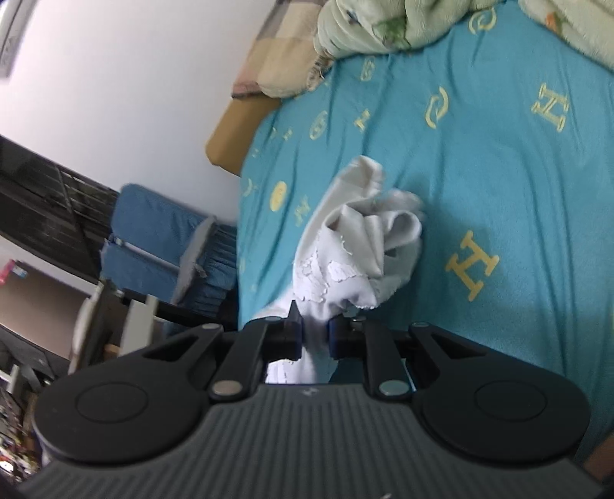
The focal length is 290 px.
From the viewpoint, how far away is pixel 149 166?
1262 mm

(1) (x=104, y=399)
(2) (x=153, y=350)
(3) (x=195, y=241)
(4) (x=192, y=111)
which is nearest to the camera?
(1) (x=104, y=399)

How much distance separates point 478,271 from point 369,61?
1.938ft

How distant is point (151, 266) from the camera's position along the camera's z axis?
4.963ft

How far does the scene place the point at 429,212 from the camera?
0.910ft

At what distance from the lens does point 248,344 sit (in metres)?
0.077

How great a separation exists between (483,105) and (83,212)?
2.053 metres

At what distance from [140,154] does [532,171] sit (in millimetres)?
1518

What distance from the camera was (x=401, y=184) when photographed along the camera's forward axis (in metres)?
0.331

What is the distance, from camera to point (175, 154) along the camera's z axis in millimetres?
1260

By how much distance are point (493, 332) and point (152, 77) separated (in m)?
1.449

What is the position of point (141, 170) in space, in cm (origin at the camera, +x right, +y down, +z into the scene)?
(-89.1, -35.1, 126.3)

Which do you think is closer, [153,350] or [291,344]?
[153,350]

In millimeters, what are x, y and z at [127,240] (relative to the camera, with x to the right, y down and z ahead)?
(-1074, 16, 1411)

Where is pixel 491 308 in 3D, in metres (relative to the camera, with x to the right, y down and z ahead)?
(0.137, 0.054, 0.184)

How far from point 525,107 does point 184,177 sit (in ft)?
4.738

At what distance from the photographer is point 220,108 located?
1.174 meters

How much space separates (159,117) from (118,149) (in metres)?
0.291

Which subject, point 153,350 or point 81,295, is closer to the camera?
point 153,350

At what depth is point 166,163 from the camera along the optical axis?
127.6 cm

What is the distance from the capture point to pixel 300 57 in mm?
816

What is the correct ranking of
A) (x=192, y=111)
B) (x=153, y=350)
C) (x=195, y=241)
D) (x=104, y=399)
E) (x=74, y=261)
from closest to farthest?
(x=104, y=399) → (x=153, y=350) → (x=192, y=111) → (x=195, y=241) → (x=74, y=261)

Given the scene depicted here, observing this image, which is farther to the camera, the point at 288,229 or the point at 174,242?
the point at 174,242
